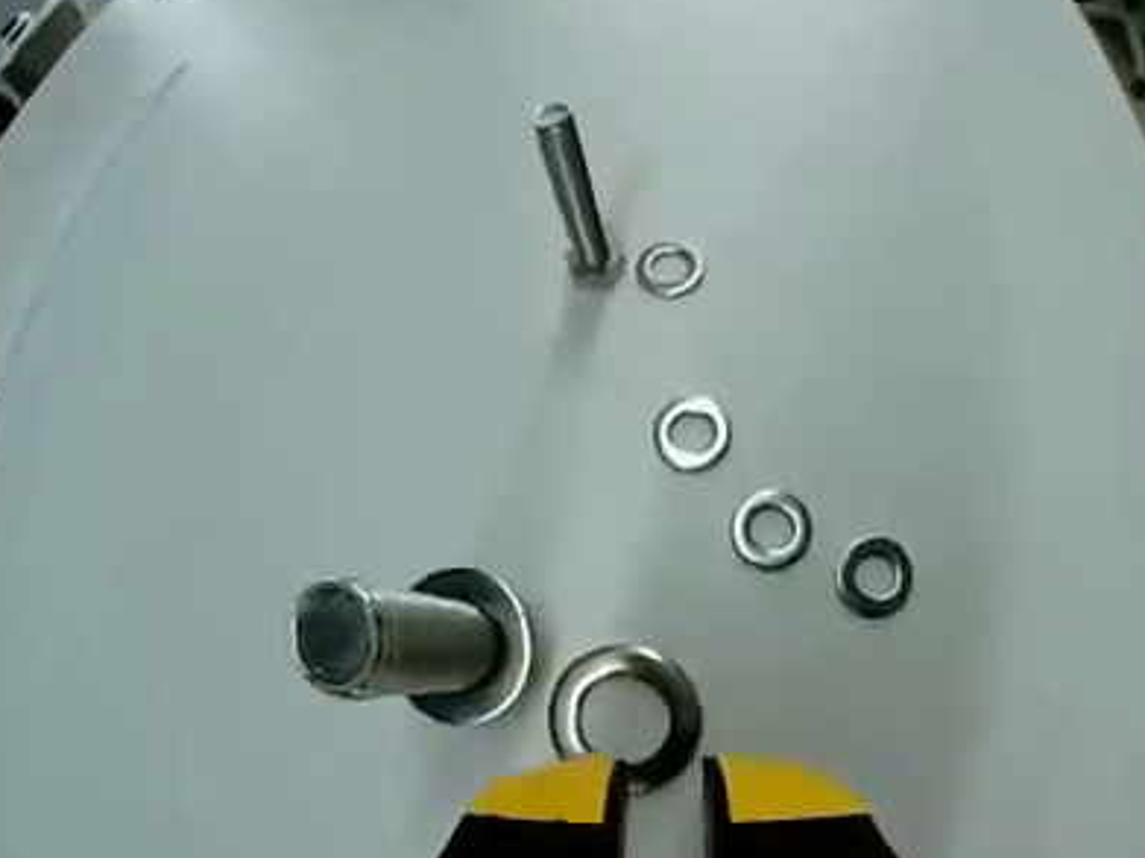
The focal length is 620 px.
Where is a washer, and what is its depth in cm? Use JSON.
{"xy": [768, 557], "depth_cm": 14.7}
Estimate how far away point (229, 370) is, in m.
0.18
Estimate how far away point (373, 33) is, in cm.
23.1
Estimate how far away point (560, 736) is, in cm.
14.0
